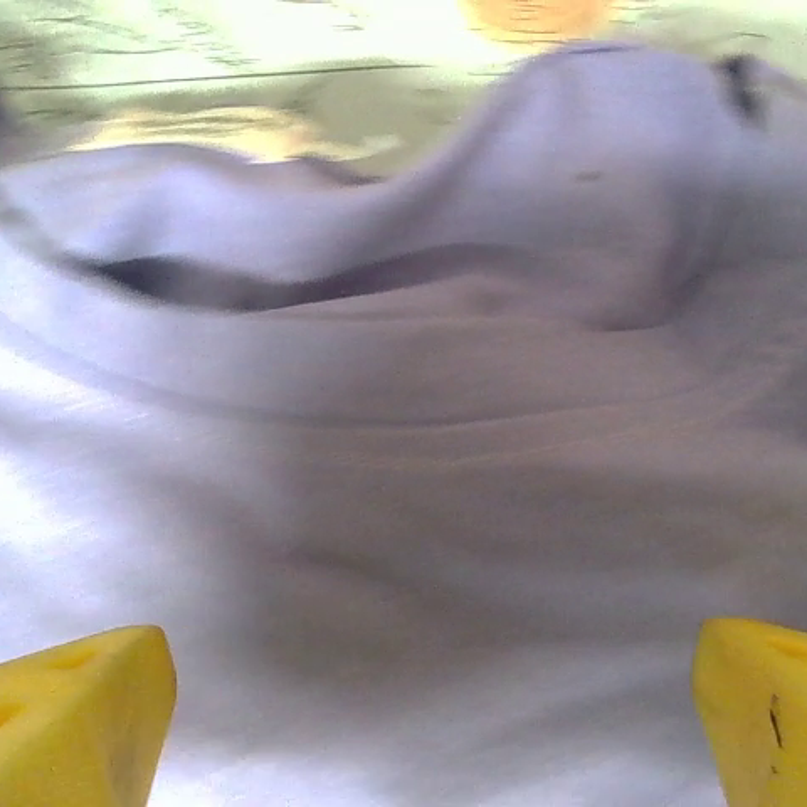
Question: Is the gripper lined up with the blurred purple cloth @ (437, 437) to within 11 mm? Write 1 for yes and 0 for no.
Answer: 0

Question: remaining TCP advance to the blurred purple cloth @ (437, 437)?
Answer: 23 mm

